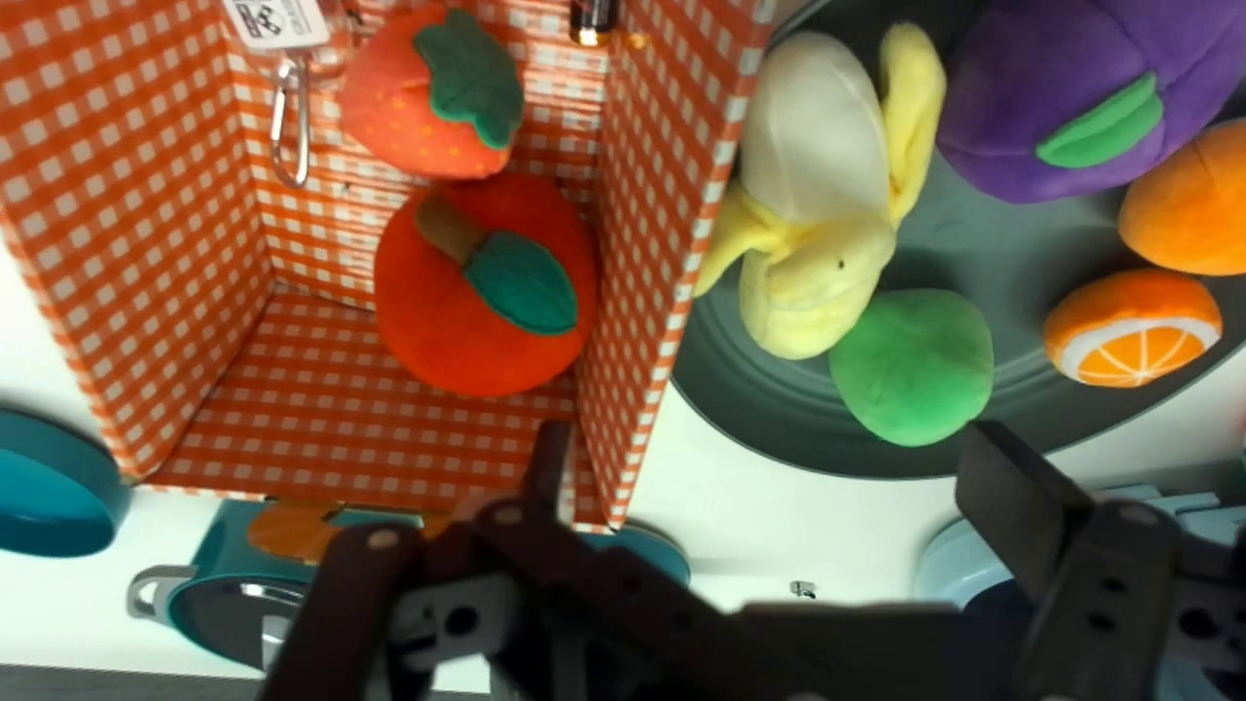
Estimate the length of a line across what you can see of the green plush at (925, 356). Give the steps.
Actual size ≈ 6.4 cm
Endpoints: (867, 427), (970, 303)
Size in the image = sqrt((970 - 867)^2 + (427 - 303)^2) = 161 px
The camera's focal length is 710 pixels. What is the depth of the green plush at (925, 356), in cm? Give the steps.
Depth = focal length * actual size / size in the image = 710 * 6.4 / 161 = 28.2 cm
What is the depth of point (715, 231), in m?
0.237
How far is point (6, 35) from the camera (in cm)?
16.7
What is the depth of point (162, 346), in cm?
24.1
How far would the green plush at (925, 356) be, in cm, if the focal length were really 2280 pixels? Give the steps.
Depth = focal length * actual size / size in the image = 2280 * 6.4 / 161 = 90.6 cm
